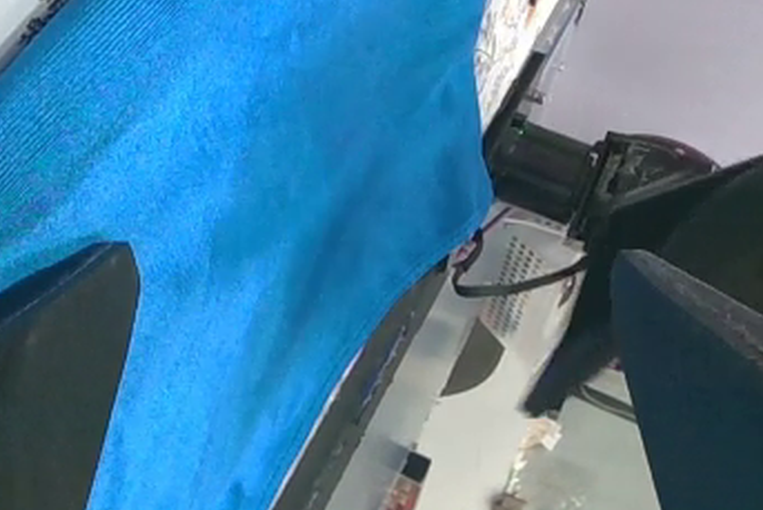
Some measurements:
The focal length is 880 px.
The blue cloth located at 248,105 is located 0.05 m from the end effector's fingertips.
